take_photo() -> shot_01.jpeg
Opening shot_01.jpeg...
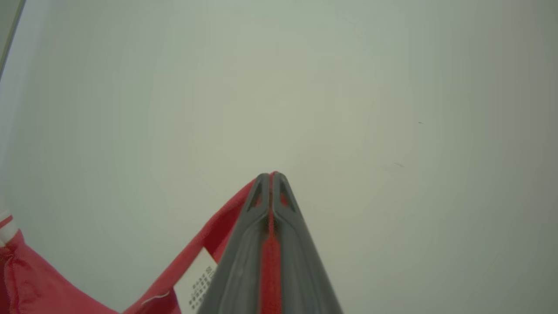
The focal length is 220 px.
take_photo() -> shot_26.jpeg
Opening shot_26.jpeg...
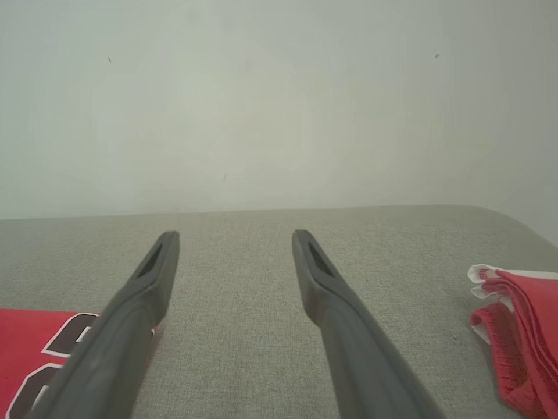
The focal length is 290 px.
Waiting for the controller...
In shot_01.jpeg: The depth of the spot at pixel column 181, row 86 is 47.8 cm.
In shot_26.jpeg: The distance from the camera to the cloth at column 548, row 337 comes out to 18.0 cm.
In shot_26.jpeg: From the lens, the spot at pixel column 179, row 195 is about 59.9 cm away.
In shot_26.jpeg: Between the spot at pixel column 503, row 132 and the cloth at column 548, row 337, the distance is 47.1 cm.
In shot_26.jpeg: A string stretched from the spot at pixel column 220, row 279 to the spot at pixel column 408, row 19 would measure 47.8 cm.
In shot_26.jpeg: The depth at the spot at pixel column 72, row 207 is 61.6 cm.
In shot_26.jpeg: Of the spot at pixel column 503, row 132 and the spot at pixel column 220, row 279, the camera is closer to the spot at pixel column 220, row 279.
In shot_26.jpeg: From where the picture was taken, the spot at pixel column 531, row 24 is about 45.6 cm away.
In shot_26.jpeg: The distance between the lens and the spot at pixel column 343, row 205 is 60.2 cm.
